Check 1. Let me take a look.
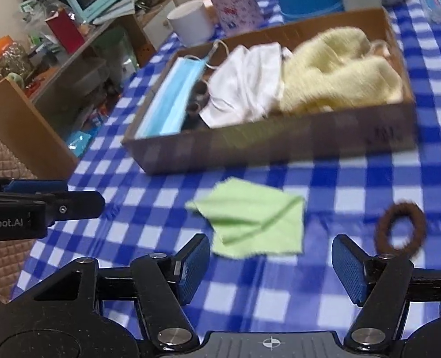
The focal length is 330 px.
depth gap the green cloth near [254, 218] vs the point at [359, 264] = 8.6 inches.
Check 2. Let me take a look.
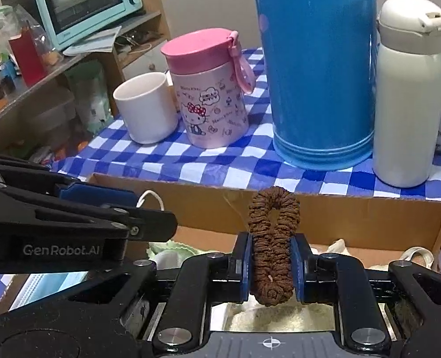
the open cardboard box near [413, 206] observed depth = 8.4 inches.
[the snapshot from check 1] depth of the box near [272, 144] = 13.3 inches.
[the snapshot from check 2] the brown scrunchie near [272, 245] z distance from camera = 5.5 inches.
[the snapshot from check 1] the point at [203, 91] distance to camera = 17.8 inches.
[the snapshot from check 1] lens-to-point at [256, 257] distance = 11.8 inches.
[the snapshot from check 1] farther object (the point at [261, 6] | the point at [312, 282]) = The point at [261, 6].
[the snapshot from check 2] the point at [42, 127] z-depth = 40.0 inches.
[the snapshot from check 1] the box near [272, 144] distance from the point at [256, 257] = 4.7 inches.
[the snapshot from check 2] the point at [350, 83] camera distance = 11.7 inches.
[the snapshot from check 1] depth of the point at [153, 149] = 15.5 inches.
